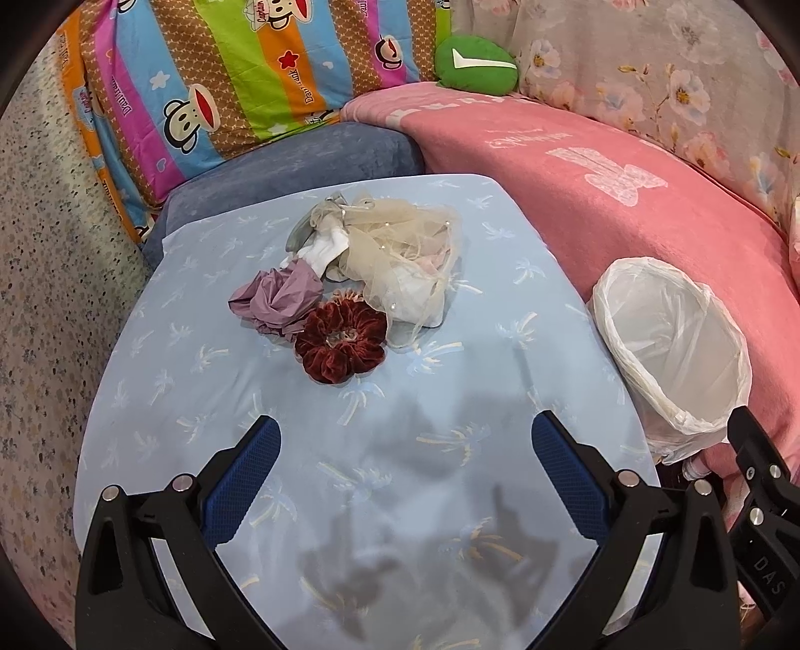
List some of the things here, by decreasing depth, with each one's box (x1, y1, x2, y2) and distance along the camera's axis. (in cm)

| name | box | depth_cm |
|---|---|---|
| blue gray cushion | [144, 122, 424, 268] | 70.4 |
| beige organza scrunchie | [330, 196, 461, 348] | 29.0 |
| mauve fabric scrunchie | [228, 259, 322, 336] | 27.1 |

